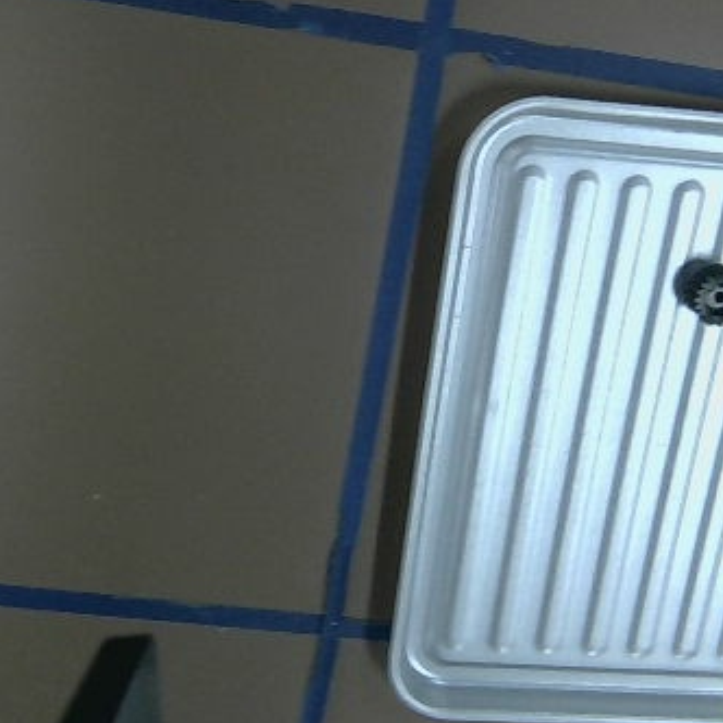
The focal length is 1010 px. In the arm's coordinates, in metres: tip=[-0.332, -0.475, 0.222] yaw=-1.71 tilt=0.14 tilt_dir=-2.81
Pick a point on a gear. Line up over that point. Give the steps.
Gear: at (713, 288)
Spot straight below the gripper: (358, 306)
Offset right in the picture ≈ 0.133 m
Offset up in the picture ≈ 0.003 m
Picture right, in the arm's axes = (cos(yaw), sin(yaw)) = (cos(-1.71), sin(-1.71)) = (-0.139, -0.990)
Picture up, in the arm's axes = (-sin(yaw), cos(yaw)) = (0.990, -0.139)
Move = offset right × picture right + offset up × picture up = 0.133 × (-0.139, -0.990) + 0.003 × (0.990, -0.139) = (-0.016, -0.132) m
New position = tip + move = (-0.332, -0.475) + (-0.016, -0.132) = (-0.348, -0.607) m
Distance to move = √((-0.016)² + (-0.132)²) = 0.133 m
Lined up before the move (within 0.02 m)? 0.133 ≥ 0.02, so no
